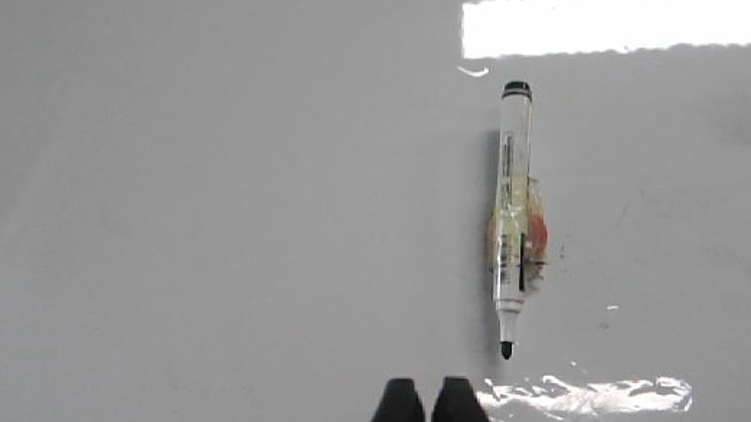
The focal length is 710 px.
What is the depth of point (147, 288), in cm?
34.5
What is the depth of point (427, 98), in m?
0.382
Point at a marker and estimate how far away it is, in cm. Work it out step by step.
Position in the image: (510, 206)
Edge pixels: (508, 357), (515, 81)
Apparent span = sqrt((515 - 508)^2 + (357 - 81)^2) = 276 px
True span: about 13.6 cm
Distance = focal length * true span / apparent span = 710 * 13.6 / 276 = 35.0 cm
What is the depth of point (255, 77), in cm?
38.3
